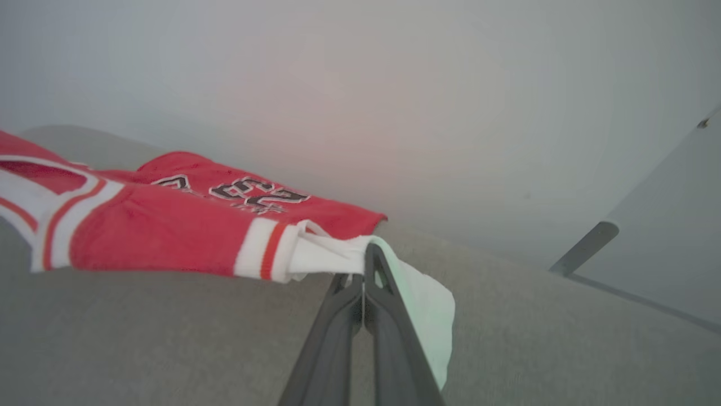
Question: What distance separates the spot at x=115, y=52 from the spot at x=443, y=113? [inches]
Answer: 20.2 inches

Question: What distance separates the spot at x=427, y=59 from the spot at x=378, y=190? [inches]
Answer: 8.1 inches

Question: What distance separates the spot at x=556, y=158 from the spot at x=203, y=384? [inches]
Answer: 15.7 inches

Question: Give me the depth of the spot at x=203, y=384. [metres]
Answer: 0.195 metres

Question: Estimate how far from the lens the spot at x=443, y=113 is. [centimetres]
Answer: 31.9 centimetres

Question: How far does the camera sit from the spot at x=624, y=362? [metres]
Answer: 0.212 metres

